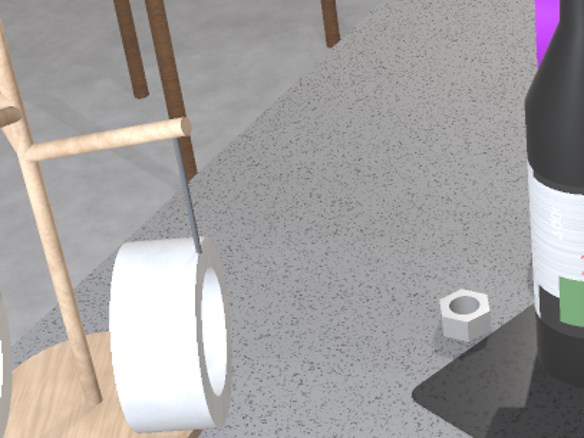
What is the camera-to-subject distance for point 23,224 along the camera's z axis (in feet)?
7.850

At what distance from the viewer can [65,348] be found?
0.992 meters

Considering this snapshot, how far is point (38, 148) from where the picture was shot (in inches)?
32.66

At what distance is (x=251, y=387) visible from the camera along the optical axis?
952 mm

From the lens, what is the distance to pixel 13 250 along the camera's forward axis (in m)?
2.332

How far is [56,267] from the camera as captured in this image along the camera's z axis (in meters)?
0.877

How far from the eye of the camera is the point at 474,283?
1013 millimetres
